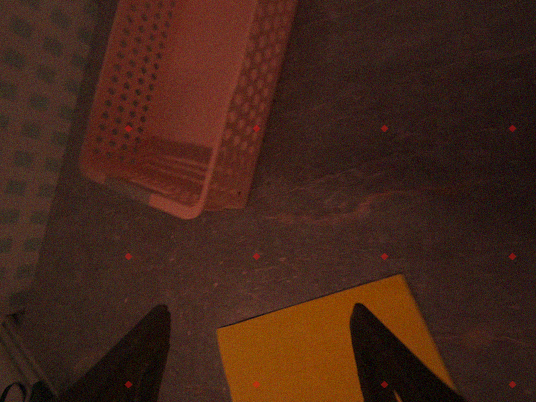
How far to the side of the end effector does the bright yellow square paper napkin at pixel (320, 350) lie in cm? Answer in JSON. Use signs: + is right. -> {"right_cm": 5.7}
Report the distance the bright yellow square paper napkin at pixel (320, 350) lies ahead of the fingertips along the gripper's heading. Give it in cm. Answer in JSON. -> {"value_cm": 5.9}
